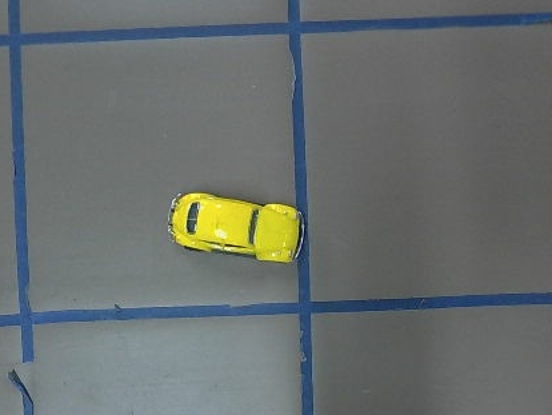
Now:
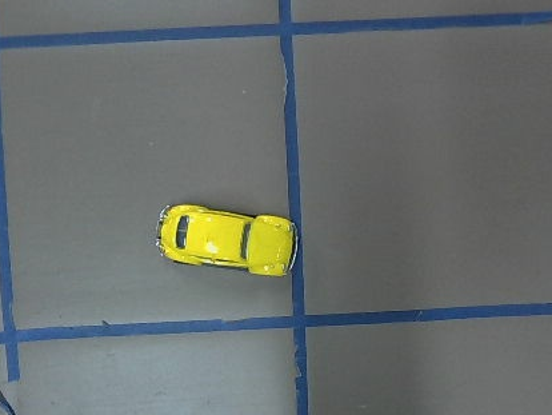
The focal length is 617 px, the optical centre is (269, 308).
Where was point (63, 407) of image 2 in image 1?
[75, 388]
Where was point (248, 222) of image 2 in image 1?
[256, 209]
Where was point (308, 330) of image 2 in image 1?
[314, 316]
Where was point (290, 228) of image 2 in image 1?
[296, 217]
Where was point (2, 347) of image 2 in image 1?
[17, 329]
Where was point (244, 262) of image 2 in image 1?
[252, 247]
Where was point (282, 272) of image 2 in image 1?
[288, 259]
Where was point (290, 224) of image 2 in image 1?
[296, 213]
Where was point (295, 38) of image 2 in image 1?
[303, 36]
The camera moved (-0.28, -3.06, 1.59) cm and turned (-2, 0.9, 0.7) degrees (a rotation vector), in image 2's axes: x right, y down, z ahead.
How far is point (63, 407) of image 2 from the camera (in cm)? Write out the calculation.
Match in image 1: (75, 388)
Lens distortion: small
Without the rotation = (75, 388) rotated by (2, -0.9, -0.7) degrees = (66, 369)
Parallax in y = 369 − 407 = -38 px
Pixels from centre = 369 − 308 = 61 px
Depth = (focal length × move down − pixels from centre × move ahead) / parallax = (617 × (-3.06) − 61 × 1.59) / (-38) = (-1888.02 − 96.99) / (-38) = -1985.01 / (-38) = 52.2 cm
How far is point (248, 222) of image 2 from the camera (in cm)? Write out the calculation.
Match in image 1: (256, 209)
Lens distortion: small
Without the rotation = (256, 209) rotated by (2, -0.9, -0.7) degrees = (245, 187)
Parallax in y = 187 − 222 = -35 px
Pixels from centre = 187 − 308 = -121 px
Depth = (focal length × move down − pixels from centre × move ahead) / parallax = (617 × (-3.06) − (-121) × 1.59) / (-35) = (-1888.02 − (-192.39)) / (-35) = -1695.63 / (-35) = 48.4 cm
